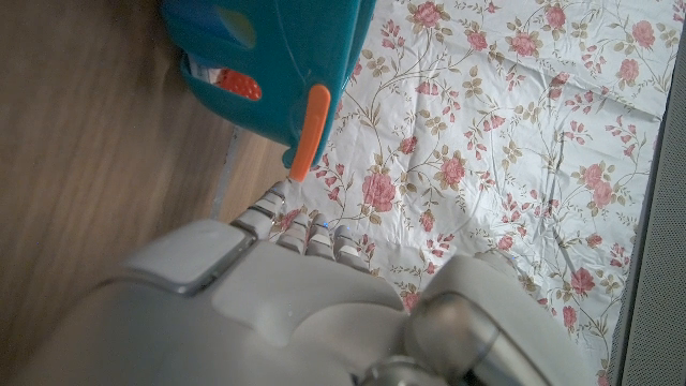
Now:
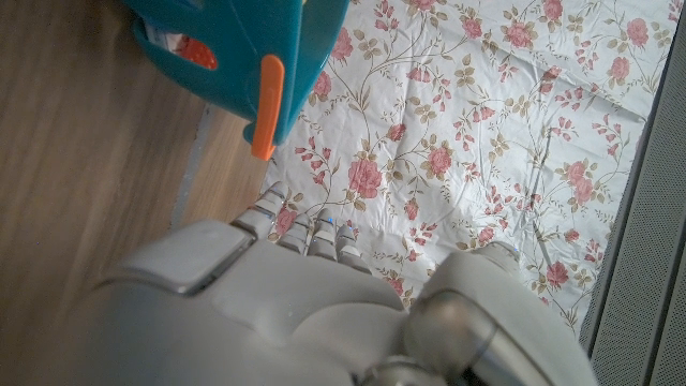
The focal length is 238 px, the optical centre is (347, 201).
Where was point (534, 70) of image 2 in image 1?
[541, 77]
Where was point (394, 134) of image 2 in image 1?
[406, 147]
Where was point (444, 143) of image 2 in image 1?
[456, 153]
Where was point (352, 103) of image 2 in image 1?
[363, 119]
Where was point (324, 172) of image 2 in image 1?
[338, 187]
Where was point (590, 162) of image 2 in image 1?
[606, 164]
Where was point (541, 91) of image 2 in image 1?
[551, 97]
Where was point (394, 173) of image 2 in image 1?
[408, 185]
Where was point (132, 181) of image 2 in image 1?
[172, 208]
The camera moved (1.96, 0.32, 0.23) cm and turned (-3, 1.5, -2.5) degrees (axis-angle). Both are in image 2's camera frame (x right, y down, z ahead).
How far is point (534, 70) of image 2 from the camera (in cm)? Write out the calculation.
Same point in image 1: (541, 77)
Lens distortion: small, but non-square pixels can throw off triangulation
Depth ≈ 56.8 cm
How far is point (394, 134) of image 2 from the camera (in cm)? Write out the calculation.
Same point in image 1: (406, 147)
Lens distortion: small
With the camera's turn undone = (406, 147) rotated by (3, -1.5, 2.5) degrees = (403, 137)
Disparity in x = 403 - 394 = 9 px, too small to triangulate
Depth ≈ 55.0 cm
